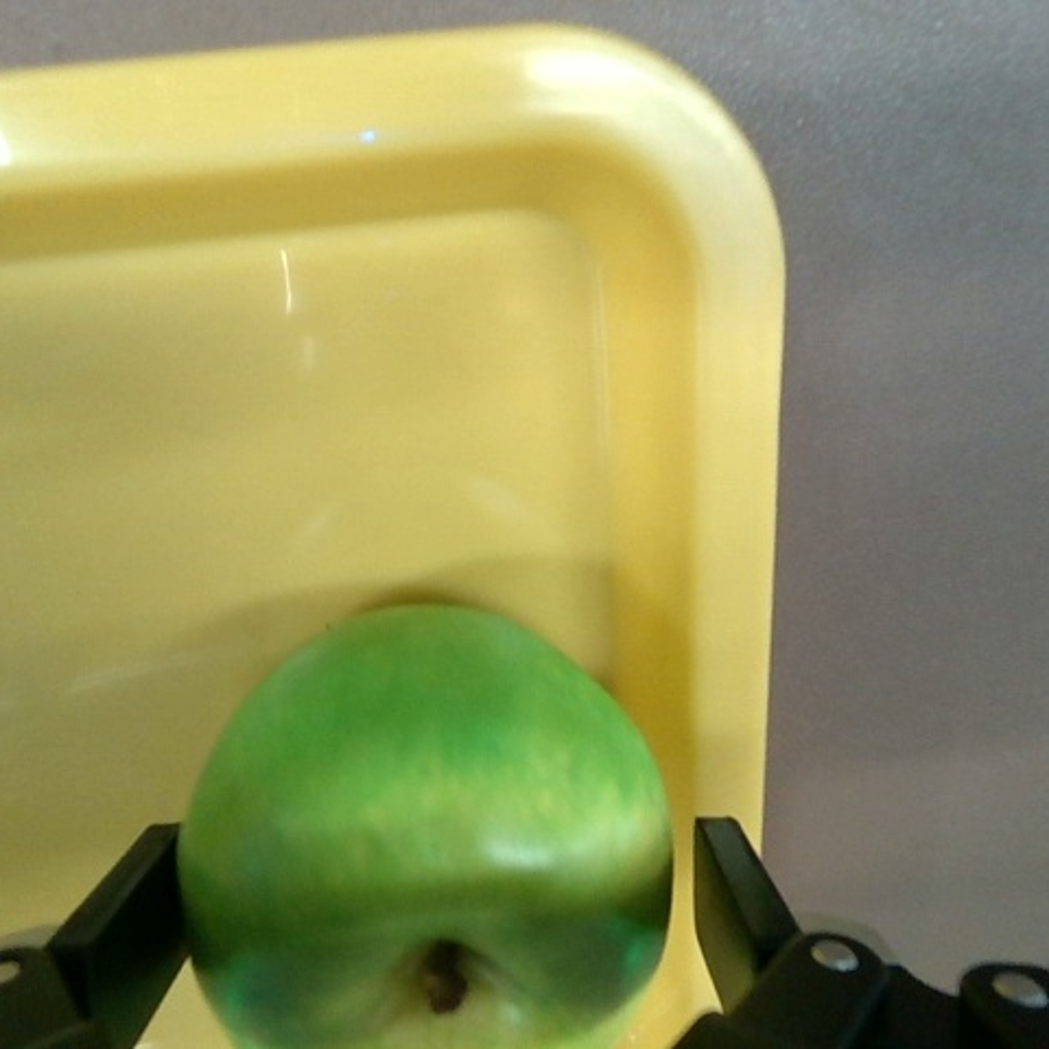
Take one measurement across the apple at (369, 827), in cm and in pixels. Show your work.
True span ≈ 7.4 cm
Edges: (182, 827), (669, 827)
Span in pixels = 669 − 182 = 487 px
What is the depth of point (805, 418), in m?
0.163
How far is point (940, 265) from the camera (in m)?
0.154
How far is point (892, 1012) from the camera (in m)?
0.098
